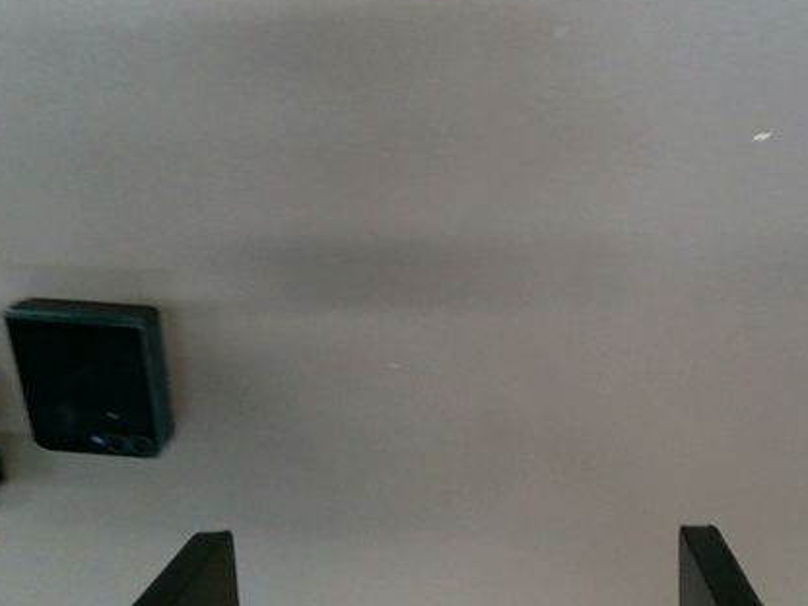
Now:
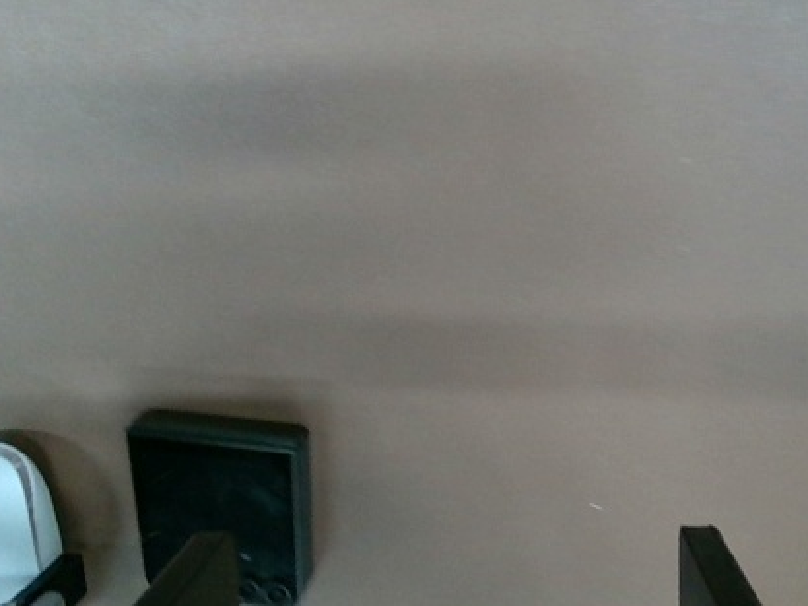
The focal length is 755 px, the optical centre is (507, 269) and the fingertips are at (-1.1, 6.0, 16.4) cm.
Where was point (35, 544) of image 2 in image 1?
out of view
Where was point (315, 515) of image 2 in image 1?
[171, 382]
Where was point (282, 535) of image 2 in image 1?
[140, 397]
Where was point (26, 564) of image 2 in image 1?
out of view
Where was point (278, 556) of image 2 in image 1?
[139, 414]
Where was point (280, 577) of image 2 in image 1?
[142, 432]
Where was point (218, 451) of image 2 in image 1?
[79, 329]
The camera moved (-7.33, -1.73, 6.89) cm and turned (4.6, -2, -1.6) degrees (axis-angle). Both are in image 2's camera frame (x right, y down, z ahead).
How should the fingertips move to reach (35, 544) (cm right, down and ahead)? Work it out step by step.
In image 1: out of view, so can't triangulate
Estimated depth ≈ 31.7 cm
Right of the camera ≈ -20.1 cm
Down from the camera ≈ 11.7 cm
Offset = (right, down, depth) - fingertips = (-20.1, 11.7, 31.7) - (-1.1, 6.0, 16.4) = (-19.0, 5.7, 15.3) cm
Would the fingertips close on that exact spot? no
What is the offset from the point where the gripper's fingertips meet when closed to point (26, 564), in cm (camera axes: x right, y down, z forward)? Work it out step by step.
In image 1: out of view, so can't triangulate
Estimated depth ≈ 31.8 cm
Right of the camera ≈ -20.6 cm
Down from the camera ≈ 12.6 cm
Offset = (right, down, depth) - fingertips = (-20.6, 12.6, 31.8) - (-1.1, 6.0, 16.4) = (-19.5, 6.6, 15.4) cm
Would the fingertips close on that exact spot? no
